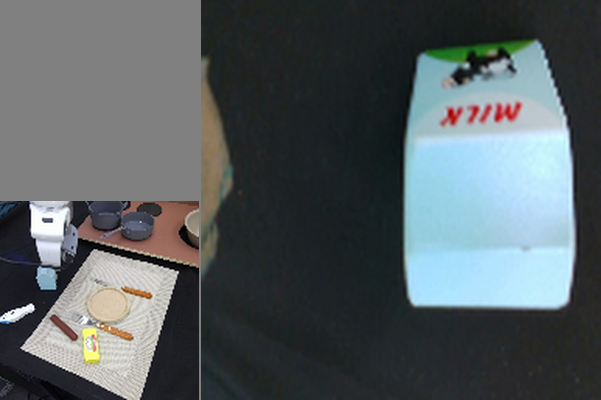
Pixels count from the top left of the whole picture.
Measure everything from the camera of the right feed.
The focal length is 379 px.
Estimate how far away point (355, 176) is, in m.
0.172
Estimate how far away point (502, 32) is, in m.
0.154
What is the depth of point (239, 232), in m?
0.178
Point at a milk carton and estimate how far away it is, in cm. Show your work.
Location: (489, 173)
Opposite edges: (405, 175), (571, 175)
Size in the image = 571 - 405 = 166 px
True size: about 5.0 cm
Distance = focal length * true size / size in the image = 379 * 5.0 / 166 = 11.4 cm
